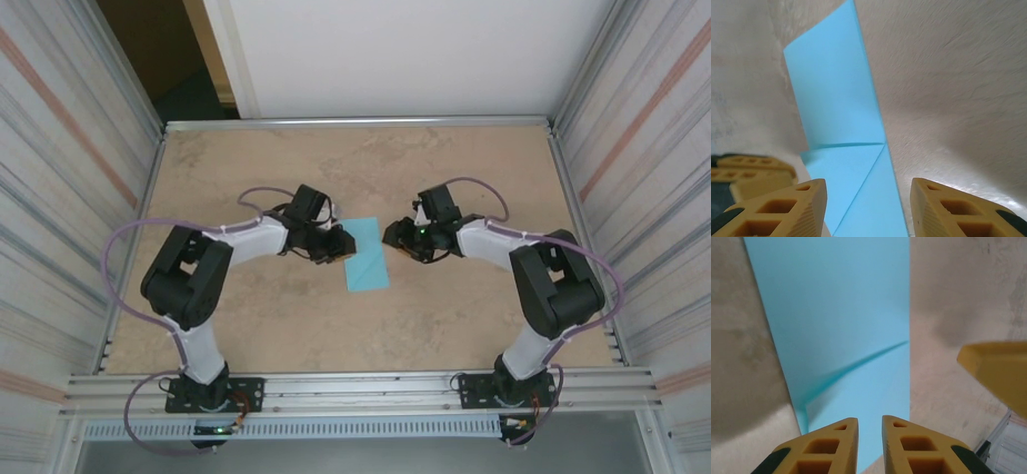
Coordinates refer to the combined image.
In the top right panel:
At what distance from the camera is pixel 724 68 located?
333 mm

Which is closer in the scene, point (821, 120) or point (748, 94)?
point (821, 120)

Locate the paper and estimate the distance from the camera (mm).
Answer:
[834, 98], 159 mm

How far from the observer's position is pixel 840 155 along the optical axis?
0.557 feet

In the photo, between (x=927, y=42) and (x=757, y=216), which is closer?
(x=757, y=216)

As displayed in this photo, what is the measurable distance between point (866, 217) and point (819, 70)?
132 millimetres

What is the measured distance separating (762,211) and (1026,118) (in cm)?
10.9

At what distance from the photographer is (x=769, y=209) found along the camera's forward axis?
71 millimetres

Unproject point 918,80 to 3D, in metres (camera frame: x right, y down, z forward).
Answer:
(0.028, -0.021, 0.109)

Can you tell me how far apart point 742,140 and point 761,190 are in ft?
0.88

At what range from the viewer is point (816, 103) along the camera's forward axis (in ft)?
0.58

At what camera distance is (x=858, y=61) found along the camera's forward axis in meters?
0.13

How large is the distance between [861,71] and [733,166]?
0.13 meters

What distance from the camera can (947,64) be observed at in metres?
0.10

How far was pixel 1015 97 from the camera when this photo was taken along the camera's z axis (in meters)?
0.08

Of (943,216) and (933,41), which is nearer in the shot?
(943,216)

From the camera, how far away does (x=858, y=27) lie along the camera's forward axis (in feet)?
0.42

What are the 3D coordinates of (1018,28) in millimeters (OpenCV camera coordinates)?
(60, -35, 77)
